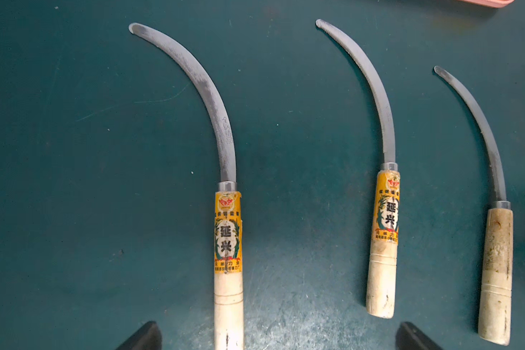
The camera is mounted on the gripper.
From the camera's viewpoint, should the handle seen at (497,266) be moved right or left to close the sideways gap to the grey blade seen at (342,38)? left
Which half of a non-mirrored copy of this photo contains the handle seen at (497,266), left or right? right
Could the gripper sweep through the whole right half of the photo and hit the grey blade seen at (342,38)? yes
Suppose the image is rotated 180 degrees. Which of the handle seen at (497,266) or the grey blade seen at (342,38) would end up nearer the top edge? the handle
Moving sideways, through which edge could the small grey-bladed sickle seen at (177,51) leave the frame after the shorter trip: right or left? left
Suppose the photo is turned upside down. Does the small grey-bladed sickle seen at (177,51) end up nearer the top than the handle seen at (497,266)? no
